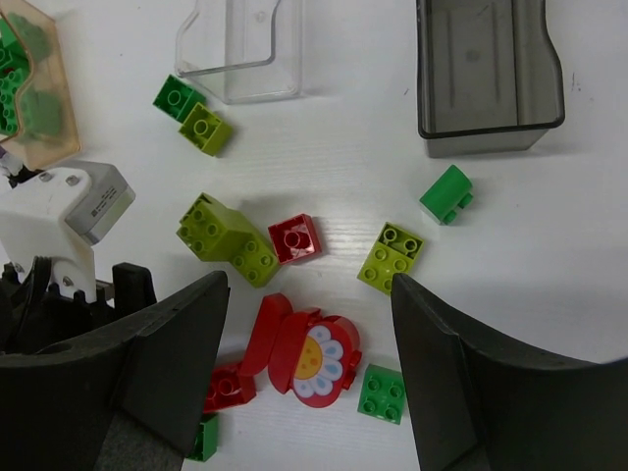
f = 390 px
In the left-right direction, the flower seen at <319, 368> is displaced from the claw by 0.3 centimeters right.
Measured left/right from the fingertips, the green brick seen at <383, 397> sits 4.9 centimeters right.
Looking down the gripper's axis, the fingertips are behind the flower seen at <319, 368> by 2.2 centimeters.
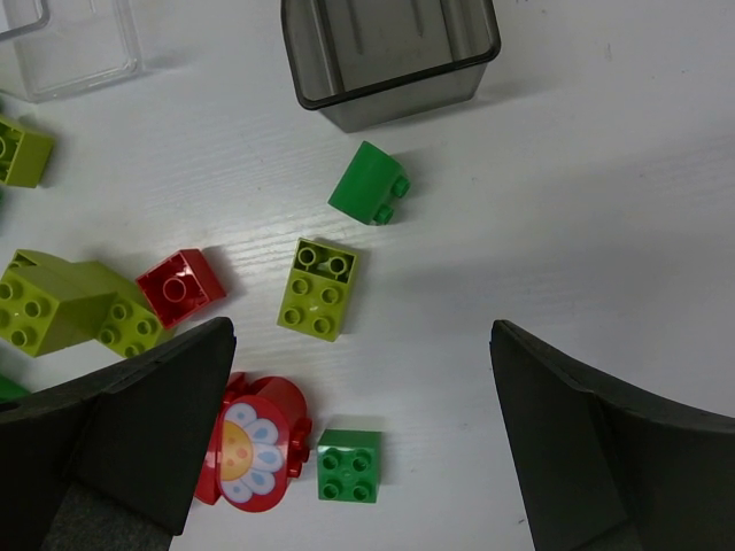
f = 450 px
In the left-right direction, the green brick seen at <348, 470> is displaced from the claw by 0.9 centimeters left.
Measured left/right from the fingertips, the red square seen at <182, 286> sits 10.0 centimeters left.
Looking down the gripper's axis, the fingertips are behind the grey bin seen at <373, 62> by 15.2 centimeters.
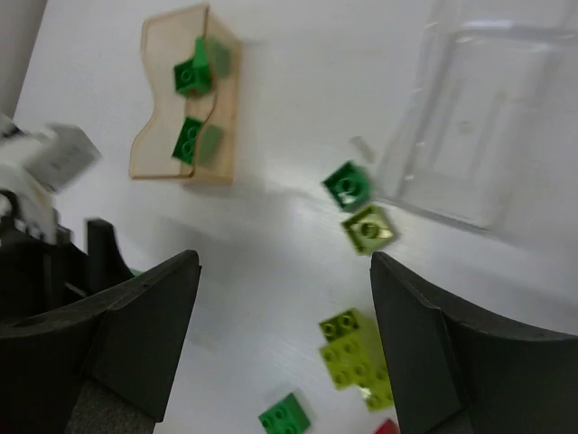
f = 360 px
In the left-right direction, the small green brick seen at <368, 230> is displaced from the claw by 6.3 centimeters right.
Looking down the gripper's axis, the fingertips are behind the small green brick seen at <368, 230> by 9.5 centimeters.
